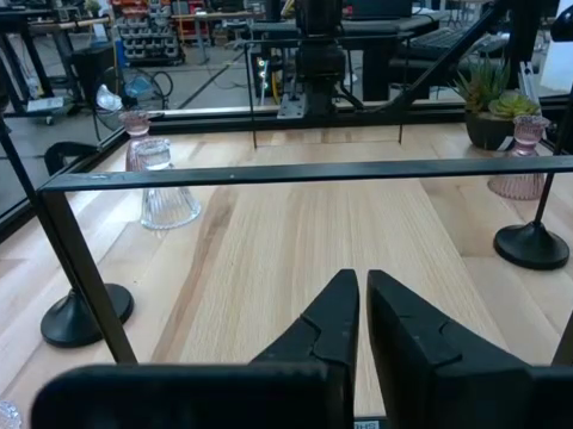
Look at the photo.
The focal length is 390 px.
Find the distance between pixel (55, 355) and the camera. Looking through the camera, pixel (55, 355) is about 0.275m away.
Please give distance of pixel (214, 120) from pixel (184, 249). As the crow flies, pixel (214, 120) to pixel (184, 249) is 0.379m.
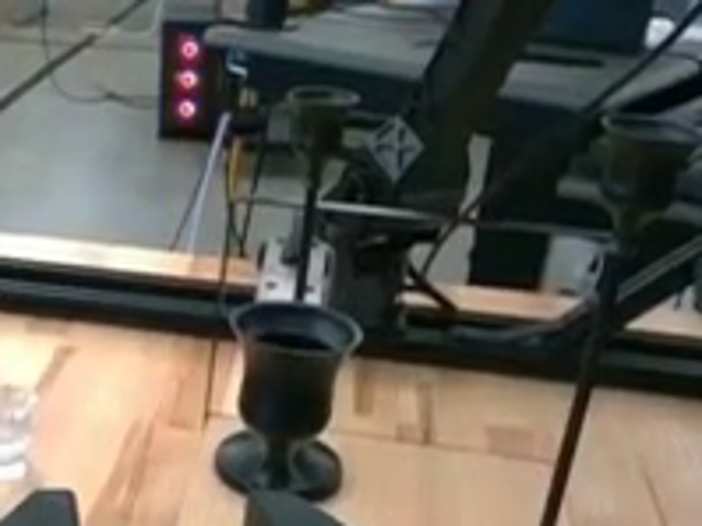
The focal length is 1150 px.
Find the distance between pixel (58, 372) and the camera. Looking through the camera, pixel (58, 372) is about 0.674m away.
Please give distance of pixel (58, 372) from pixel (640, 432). As the crow flies, pixel (58, 372) to pixel (640, 432) is 0.331m.
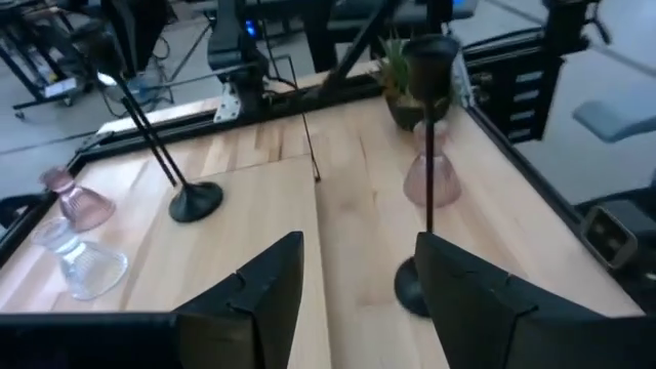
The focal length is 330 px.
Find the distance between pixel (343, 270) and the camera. Looking through the camera, pixel (343, 270) is about 0.362m away.
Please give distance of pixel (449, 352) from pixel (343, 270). As the crow flies, pixel (449, 352) to pixel (343, 270) is 0.284m.
